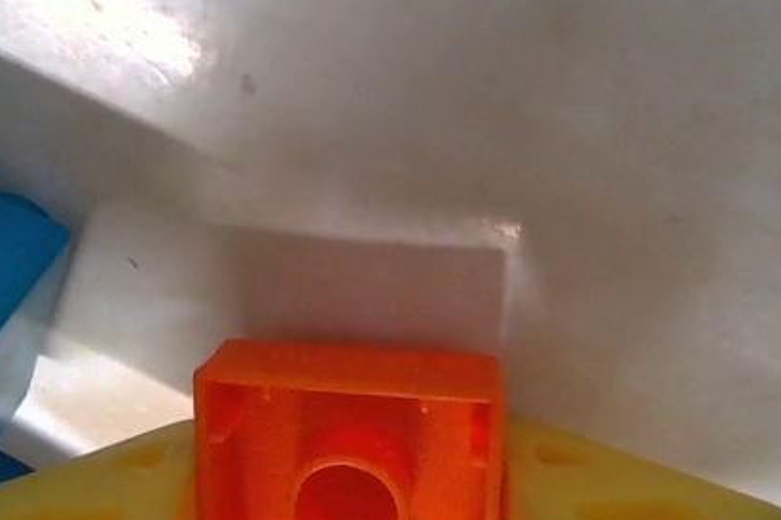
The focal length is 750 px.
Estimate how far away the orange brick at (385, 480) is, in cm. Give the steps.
Physical span: about 3.1 cm
Edge pixels: (198, 480), (501, 480)
Apparent span = 501 - 198 = 303 px
Distance = focal length * physical span / apparent span = 750 * 3.1 / 303 = 7.7 cm
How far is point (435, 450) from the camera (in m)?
0.08
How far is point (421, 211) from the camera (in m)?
0.08
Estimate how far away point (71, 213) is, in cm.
8.5
